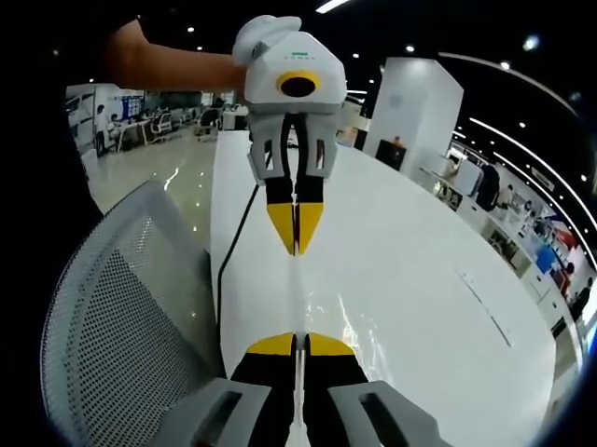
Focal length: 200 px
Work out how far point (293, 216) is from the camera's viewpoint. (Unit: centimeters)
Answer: 17.9 cm.
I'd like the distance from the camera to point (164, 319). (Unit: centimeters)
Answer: 17.5 cm.
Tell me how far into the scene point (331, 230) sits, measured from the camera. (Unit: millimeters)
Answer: 451 mm.
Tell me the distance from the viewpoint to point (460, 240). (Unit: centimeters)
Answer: 60.0 cm.
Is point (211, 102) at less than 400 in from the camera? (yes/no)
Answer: Yes.
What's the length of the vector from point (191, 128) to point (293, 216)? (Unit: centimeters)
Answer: 605.3 cm.
